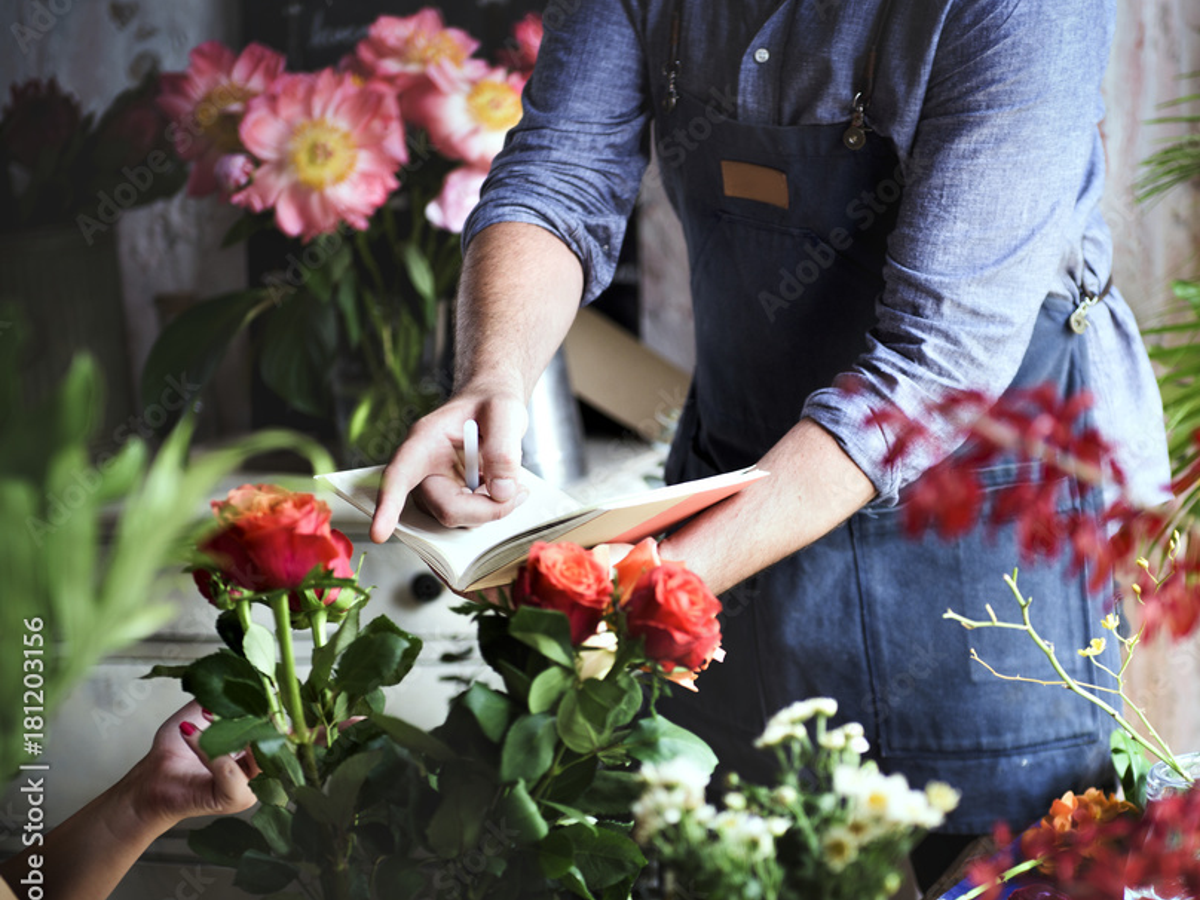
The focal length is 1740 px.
The estimated width of the apron pocket at 940,648 is 0.21 meters.
The physical width of the flower arrangement at 346,210 comes out to 0.39 meters.
The image puts the open notebook at 536,520 at a depth of 1.23 meters.
The estimate for the length of the open notebook at 536,520 is 0.28 meters.
From where the picture was taken, the apron pocket at 940,648 is about 1.44 meters away.
